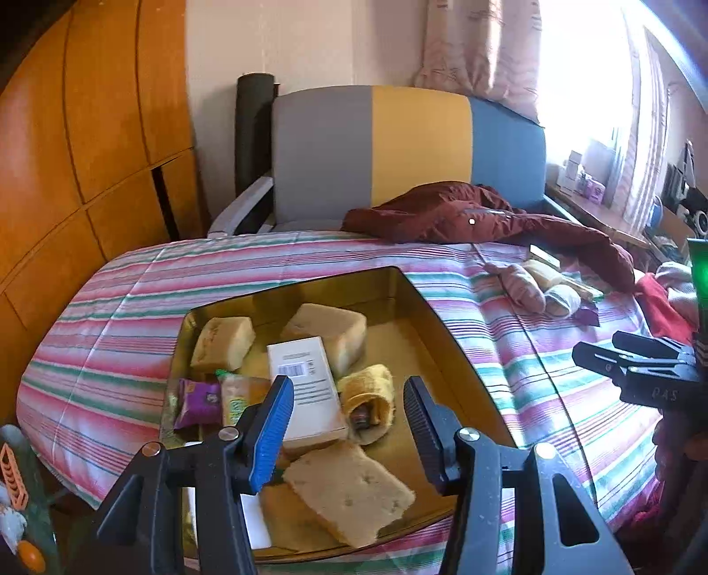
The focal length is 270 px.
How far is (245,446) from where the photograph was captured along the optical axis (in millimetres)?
71

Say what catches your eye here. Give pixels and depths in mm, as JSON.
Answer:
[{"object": "rolled yellow sock", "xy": [369, 399], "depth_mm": 189}, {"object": "white barcoded box", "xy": [305, 384], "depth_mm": 213}]

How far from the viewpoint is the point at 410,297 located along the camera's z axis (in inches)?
12.38

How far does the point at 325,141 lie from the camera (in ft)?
2.783

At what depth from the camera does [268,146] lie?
3.051 ft

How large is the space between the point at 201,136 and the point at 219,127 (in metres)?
0.110

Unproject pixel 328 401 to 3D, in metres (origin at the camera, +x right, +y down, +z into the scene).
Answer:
(-0.015, 0.071, 0.202)

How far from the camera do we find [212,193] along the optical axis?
1.229m

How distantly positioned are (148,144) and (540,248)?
1.344 m

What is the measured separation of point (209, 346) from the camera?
27.3 centimetres

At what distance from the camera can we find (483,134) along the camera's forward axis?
0.777 m

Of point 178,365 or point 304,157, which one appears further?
point 304,157

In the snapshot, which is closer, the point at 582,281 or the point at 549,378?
the point at 549,378

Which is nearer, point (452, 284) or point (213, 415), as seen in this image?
point (213, 415)

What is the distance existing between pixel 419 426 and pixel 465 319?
279 mm

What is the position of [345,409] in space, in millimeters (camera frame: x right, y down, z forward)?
(-2, 76, 195)

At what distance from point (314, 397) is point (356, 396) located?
0.036m

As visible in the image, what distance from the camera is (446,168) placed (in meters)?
0.859
